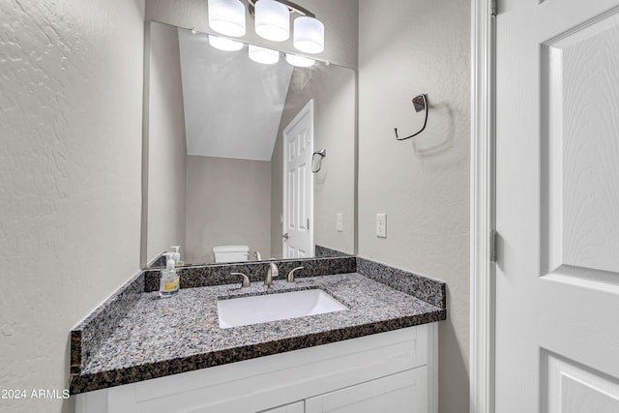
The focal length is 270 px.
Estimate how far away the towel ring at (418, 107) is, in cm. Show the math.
Opposite edges: (426, 93), (397, 141)
Real size ~ 21.0 cm
Size in the image = sqrt((426 - 397)**2 + (141 - 93)**2) = 56 px
Depth = focal length * real size / size in the image = 270 * 21.0 / 56 = 101.2 cm
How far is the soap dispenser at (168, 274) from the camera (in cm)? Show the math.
Opposite edges: (171, 252), (168, 297)
Real size ~ 17.5 cm
Size in the image = sqrt((171 - 168)**2 + (297 - 252)**2) = 45 px
Depth = focal length * real size / size in the image = 270 * 17.5 / 45 = 105.0 cm
